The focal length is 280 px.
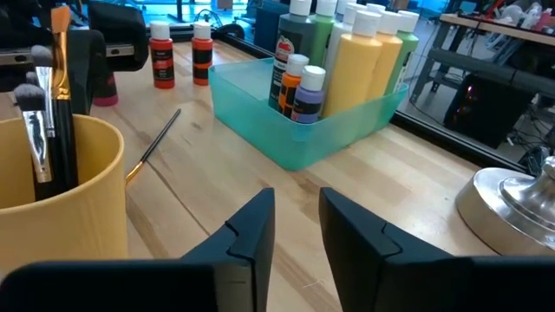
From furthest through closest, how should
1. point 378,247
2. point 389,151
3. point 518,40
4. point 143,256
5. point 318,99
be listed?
1. point 518,40
2. point 389,151
3. point 318,99
4. point 143,256
5. point 378,247

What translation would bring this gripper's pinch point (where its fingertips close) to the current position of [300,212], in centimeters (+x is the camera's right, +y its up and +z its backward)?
(1.4, -4.0, -16.6)

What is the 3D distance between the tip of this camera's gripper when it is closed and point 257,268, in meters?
0.05

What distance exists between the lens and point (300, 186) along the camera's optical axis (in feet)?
1.01

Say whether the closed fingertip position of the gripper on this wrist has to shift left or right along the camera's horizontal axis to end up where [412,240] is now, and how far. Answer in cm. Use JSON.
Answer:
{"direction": "right", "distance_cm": 2.2}

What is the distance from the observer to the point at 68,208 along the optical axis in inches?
4.45

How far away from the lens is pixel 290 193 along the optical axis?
0.972 feet

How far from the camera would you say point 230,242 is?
0.06m

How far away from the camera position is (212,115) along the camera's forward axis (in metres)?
0.41

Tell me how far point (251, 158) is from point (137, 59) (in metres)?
0.16

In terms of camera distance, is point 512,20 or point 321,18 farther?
point 512,20

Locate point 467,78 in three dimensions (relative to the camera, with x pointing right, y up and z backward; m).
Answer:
(1.623, 0.631, -2.353)

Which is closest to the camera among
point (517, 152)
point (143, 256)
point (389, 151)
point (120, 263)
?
point (120, 263)

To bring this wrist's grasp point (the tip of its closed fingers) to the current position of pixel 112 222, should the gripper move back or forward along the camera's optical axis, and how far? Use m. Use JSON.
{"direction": "forward", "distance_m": 0.027}

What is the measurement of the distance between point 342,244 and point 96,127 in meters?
0.16

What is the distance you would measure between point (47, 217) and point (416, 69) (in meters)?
3.98

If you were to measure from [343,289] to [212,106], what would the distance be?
38.6 cm

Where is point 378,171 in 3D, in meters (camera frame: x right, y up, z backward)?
(0.128, -0.022, -0.350)

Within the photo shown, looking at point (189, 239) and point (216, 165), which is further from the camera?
point (216, 165)

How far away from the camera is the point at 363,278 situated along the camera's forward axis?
2.72 inches

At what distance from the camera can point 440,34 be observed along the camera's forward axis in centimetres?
262.2

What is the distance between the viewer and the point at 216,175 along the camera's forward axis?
304mm

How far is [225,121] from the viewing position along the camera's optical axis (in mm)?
391

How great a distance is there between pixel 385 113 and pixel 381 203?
6.60 inches

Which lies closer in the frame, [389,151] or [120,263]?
[120,263]

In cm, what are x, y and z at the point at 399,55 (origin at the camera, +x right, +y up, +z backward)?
(16.3, 12.9, -36.9)

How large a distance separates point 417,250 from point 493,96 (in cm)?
280.3
